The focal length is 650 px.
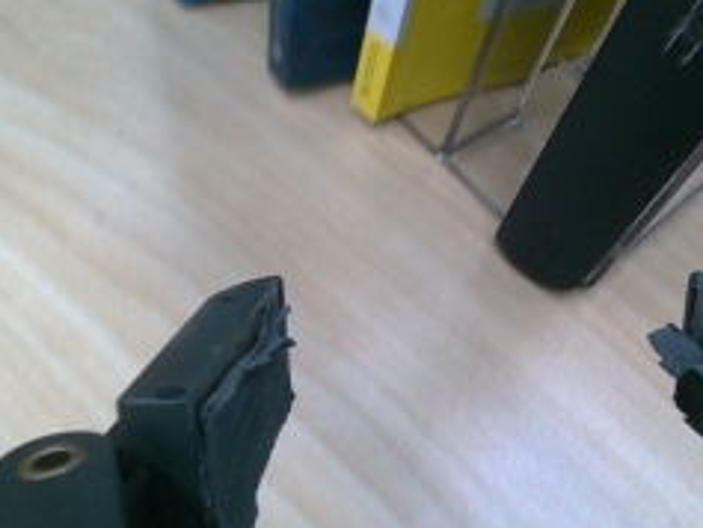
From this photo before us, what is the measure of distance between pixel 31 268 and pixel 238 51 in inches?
4.92

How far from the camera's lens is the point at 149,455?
70mm

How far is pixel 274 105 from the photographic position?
0.880 ft

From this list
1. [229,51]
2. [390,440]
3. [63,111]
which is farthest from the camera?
[229,51]

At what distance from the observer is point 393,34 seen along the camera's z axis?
0.226 m

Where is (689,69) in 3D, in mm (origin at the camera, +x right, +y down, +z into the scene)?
(83, -48, 149)

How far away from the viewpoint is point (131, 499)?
6.4 centimetres

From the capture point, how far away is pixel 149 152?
246 millimetres

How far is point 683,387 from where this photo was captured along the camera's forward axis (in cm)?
8.6

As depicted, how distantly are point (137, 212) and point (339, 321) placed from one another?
0.079 metres

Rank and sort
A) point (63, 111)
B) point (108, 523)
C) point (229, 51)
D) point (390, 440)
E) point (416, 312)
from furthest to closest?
point (229, 51) → point (63, 111) → point (416, 312) → point (390, 440) → point (108, 523)

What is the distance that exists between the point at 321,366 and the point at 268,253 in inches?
1.81

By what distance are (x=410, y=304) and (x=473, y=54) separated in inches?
4.25

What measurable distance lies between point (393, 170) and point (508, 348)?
85mm

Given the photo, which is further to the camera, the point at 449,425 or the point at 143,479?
the point at 449,425

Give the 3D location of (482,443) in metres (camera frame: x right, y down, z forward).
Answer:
(0.042, 0.058, 0.202)

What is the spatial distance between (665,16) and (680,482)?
0.488ft

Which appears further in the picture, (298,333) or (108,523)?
(298,333)

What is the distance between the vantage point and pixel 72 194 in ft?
0.762

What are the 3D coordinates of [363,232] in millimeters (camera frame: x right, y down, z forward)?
(5, -11, 240)

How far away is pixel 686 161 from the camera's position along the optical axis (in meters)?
0.170

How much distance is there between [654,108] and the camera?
0.527ft

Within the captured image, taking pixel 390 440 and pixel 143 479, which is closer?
pixel 143 479
